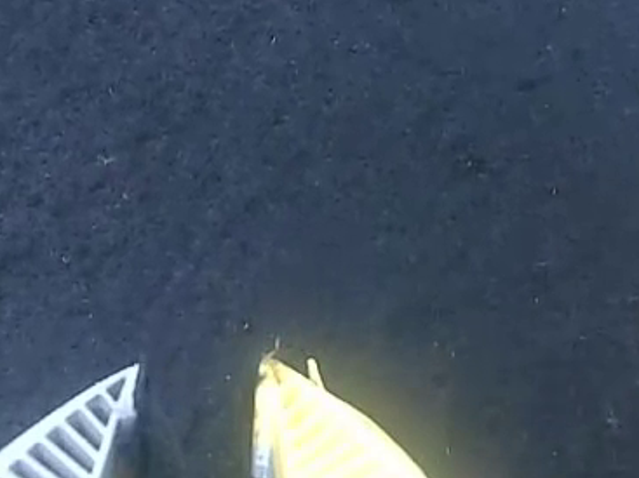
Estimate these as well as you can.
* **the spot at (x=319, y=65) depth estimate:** 23.1 cm
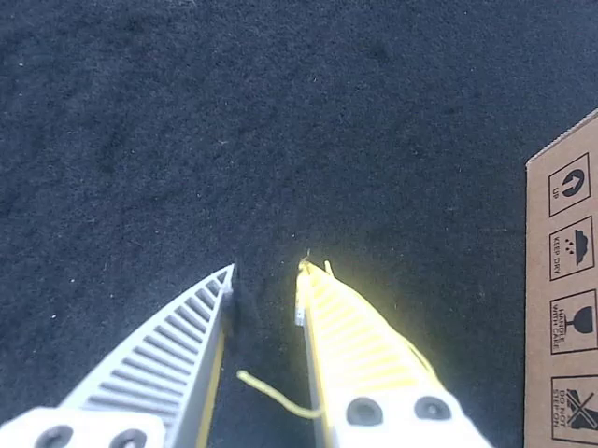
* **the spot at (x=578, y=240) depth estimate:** 18.0 cm
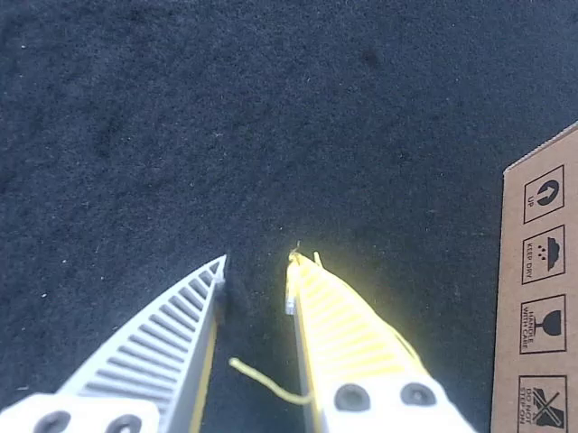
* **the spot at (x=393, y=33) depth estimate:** 25.5 cm
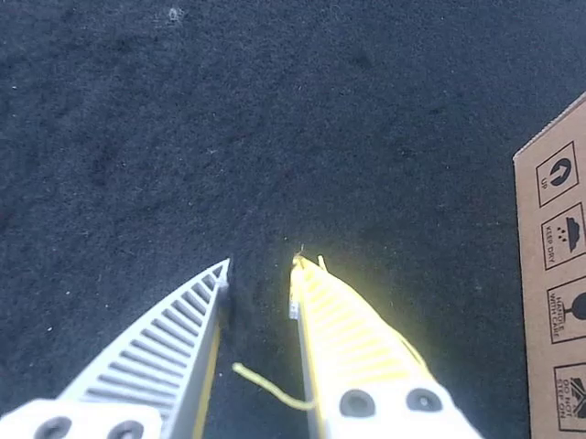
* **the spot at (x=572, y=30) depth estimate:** 28.9 cm
